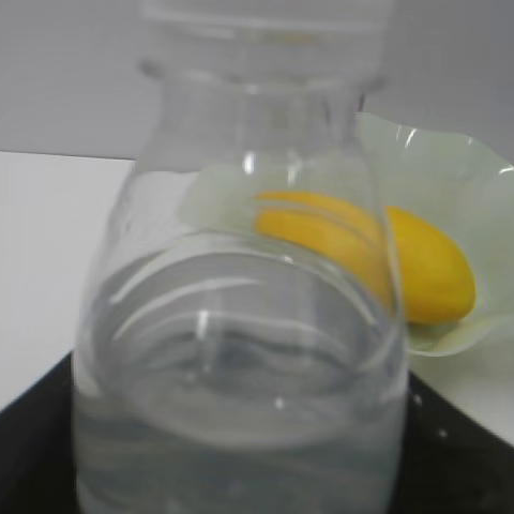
Only counting the approach direction, the plate at column 504, row 226 is forward of the fingertip plane by 20 centimeters.
Depth-wise, along the approach, the mango at column 420, row 263 lies in front of the fingers by 14 centimeters.
The side offset from the fingertips to the plate at column 504, row 226 works out to 17 centimeters right.
With the gripper as reference, the mango at column 420, row 263 sits to the right.
